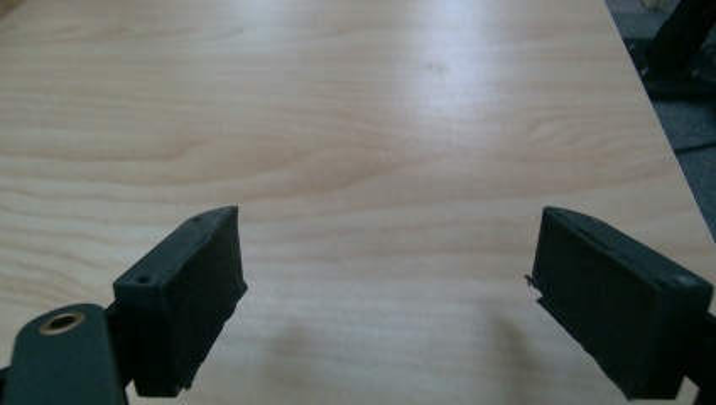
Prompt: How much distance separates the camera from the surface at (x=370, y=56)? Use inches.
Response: Maybe 7.8in.

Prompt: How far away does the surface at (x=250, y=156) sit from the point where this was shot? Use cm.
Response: I'd estimate 16.1cm.

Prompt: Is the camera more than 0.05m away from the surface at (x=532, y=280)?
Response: yep

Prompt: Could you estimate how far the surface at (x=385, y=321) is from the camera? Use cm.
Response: I'd say 11.4cm.

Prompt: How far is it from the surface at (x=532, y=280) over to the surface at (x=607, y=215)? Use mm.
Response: It comes to 43mm.

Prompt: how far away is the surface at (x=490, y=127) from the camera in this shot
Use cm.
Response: I'd say 15.9cm.

